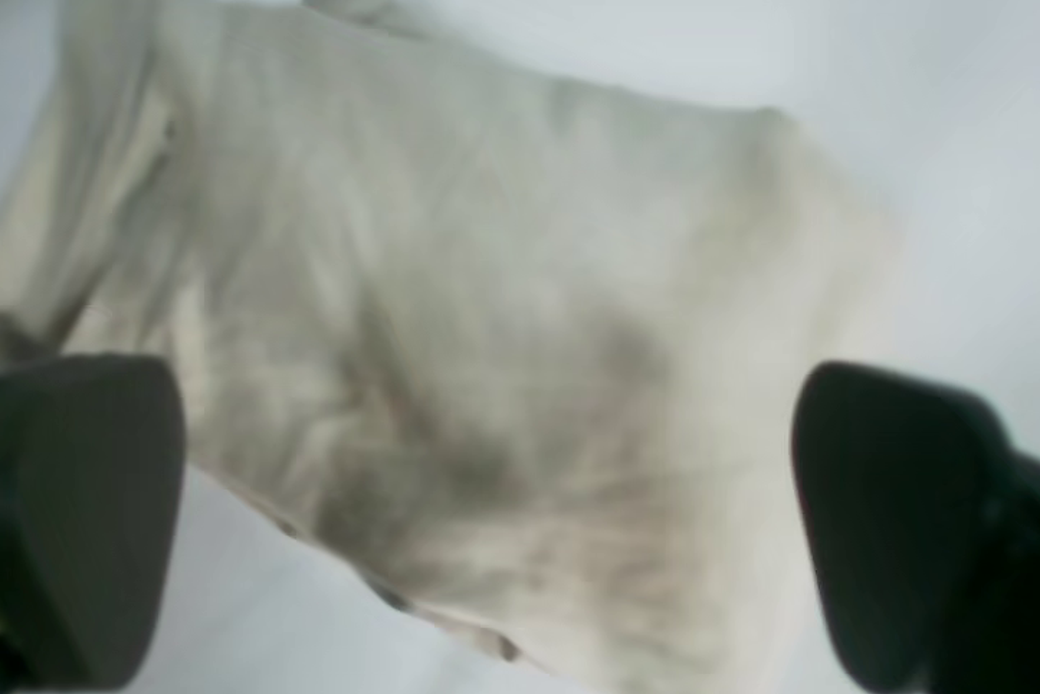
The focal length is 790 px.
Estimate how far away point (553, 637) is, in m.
0.238
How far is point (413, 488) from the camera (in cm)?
25.9
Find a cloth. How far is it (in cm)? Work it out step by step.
Location: (489, 280)
Edges: (350, 561), (525, 69)
Span in pixels = sqrt((525 - 350)^2 + (561 - 69)^2) = 522 px
True span ≈ 18.7 cm
Distance = focal length * true span / span in pixels = 790 * 18.7 / 522 = 28.3 cm
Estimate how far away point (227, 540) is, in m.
0.267
